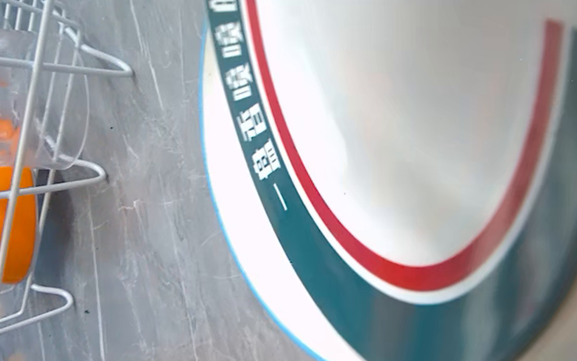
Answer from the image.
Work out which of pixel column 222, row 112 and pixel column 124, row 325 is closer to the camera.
Pixel column 222, row 112

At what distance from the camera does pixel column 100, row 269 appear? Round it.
14 inches

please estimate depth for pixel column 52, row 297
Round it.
17 inches

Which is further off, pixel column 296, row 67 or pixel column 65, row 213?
Pixel column 65, row 213

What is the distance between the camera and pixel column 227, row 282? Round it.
10 inches

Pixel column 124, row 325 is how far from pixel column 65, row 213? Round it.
4 inches

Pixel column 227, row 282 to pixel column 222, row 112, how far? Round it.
4 inches

